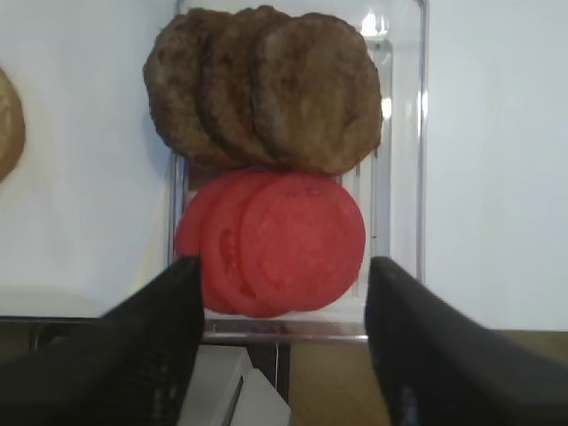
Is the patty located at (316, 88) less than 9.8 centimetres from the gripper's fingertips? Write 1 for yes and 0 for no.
0
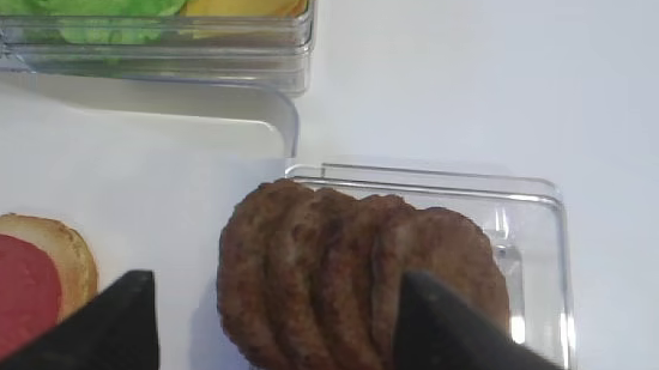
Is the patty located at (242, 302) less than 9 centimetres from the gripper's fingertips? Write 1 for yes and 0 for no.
0
